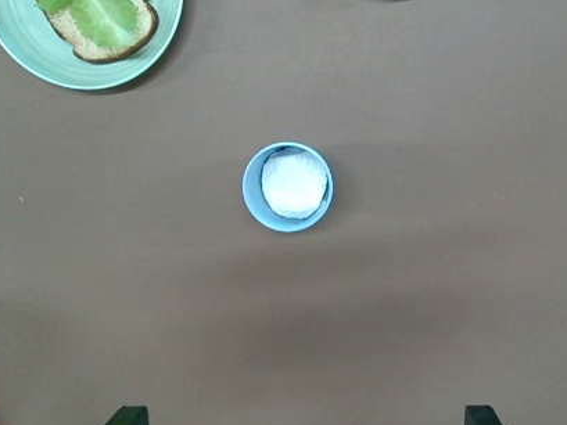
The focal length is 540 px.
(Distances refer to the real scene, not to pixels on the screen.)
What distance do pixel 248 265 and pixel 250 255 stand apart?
0.011 m

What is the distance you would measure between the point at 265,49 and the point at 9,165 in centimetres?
30.0

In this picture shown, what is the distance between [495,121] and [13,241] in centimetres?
53.3

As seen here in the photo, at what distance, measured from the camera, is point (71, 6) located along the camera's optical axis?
1.766ft

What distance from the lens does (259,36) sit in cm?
55.1

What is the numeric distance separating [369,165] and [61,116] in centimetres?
32.5

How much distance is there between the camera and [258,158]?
54.4 cm

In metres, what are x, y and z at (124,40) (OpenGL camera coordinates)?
(-0.151, 0.165, -0.535)

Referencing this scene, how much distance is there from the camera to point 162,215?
1.947 ft

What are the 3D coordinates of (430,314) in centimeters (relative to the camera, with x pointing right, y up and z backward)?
(16.2, -11.3, -57.8)

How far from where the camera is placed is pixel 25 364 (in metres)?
0.640

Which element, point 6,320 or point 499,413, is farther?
point 6,320

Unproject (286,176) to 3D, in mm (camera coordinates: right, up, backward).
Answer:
(4, 38, -567)

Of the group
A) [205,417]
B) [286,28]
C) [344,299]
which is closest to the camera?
[286,28]

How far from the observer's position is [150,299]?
0.611 meters

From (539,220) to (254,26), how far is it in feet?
1.184

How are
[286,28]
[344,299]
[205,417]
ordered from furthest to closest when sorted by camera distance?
[205,417] > [344,299] > [286,28]

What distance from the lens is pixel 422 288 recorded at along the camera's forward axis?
0.574m

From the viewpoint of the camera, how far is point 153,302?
61.1 cm

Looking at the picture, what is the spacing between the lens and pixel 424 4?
0.527 meters

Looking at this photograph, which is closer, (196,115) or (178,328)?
(196,115)

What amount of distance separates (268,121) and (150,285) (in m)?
0.223
